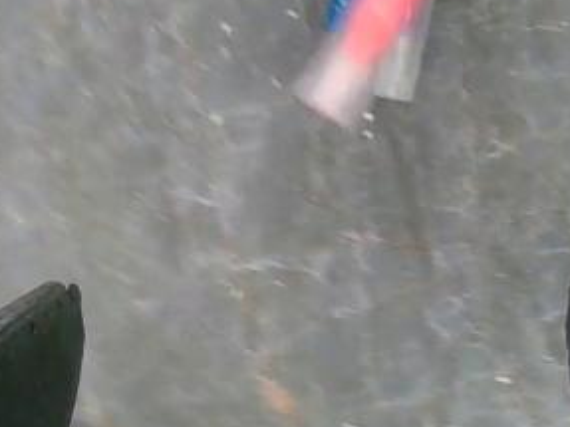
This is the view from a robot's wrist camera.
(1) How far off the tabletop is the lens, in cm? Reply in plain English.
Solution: The camera is 34.2 cm above the tabletop.
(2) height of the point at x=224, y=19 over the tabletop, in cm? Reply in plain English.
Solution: Measured up from the tabletop, the point at x=224, y=19 is at 0.0 cm.
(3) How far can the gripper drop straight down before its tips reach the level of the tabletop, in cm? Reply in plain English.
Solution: The tool tip's height over the tabletop is 20.7 cm.
